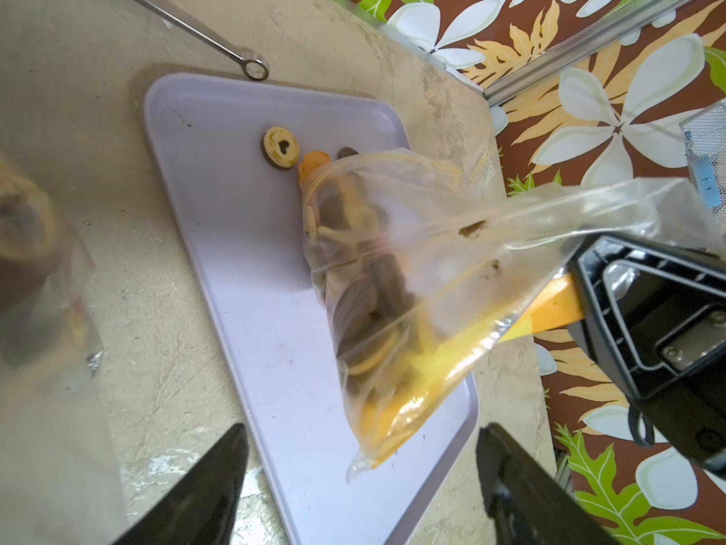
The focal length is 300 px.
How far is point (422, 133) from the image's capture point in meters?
0.416

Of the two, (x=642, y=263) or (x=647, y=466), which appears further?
(x=647, y=466)

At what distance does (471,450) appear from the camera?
0.393 meters

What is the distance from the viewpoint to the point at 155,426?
17.2cm

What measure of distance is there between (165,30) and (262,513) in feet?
1.011

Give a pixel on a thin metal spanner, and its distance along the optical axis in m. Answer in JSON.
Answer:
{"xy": [201, 35], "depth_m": 0.215}

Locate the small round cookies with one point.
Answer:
[370,291]

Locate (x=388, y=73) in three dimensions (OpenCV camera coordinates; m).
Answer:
(0.032, -0.233, 0.380)

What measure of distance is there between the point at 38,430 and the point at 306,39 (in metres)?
0.329

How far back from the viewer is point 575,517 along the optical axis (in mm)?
62

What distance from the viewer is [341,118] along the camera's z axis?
0.302m

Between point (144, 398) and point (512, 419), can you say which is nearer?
point (144, 398)

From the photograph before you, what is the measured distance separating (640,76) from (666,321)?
59.7 centimetres

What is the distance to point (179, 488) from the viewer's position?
69 mm

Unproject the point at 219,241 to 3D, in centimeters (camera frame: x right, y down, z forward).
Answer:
(-9.7, -2.0, 20.6)

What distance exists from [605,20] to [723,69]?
18.2 centimetres

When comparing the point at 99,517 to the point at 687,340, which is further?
the point at 99,517

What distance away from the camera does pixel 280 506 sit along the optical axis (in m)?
0.208

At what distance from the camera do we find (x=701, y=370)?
0.130 m
